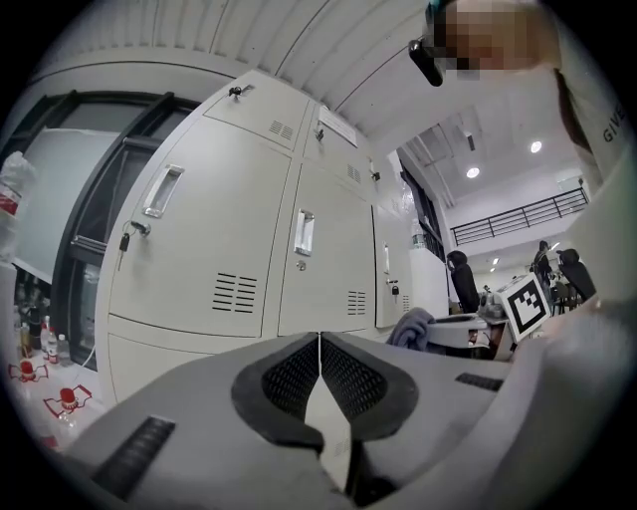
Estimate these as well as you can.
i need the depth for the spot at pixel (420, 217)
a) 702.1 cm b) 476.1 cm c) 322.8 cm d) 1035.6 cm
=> c)
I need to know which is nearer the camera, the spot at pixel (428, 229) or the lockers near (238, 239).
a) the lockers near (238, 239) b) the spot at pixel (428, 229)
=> a)
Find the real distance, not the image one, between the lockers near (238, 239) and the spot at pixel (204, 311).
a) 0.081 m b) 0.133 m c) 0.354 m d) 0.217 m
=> b)
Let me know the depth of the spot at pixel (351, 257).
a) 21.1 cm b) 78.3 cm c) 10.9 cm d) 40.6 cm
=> d)
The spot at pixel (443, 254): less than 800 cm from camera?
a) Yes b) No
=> a)
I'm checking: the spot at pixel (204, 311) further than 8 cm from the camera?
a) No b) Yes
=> b)
